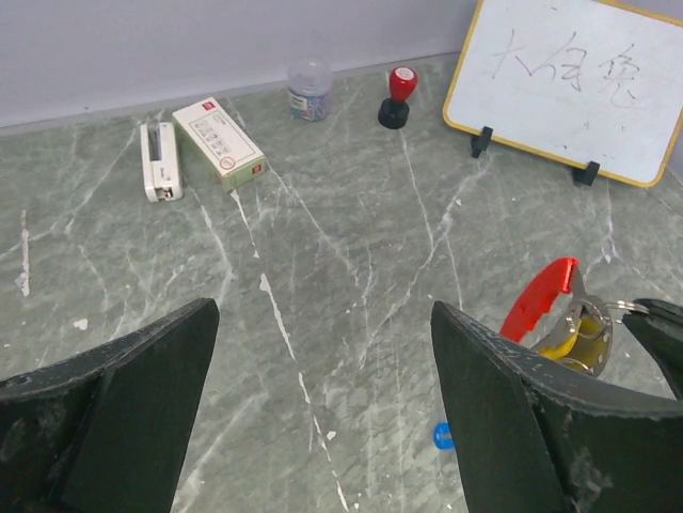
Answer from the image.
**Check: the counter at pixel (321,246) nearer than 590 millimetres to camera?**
yep

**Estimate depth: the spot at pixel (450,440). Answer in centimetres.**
It's 38.1 centimetres away.

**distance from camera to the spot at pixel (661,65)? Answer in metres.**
0.536 metres or so.

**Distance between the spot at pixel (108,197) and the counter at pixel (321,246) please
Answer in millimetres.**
approx 249 millimetres

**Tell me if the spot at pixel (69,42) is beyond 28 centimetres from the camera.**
yep

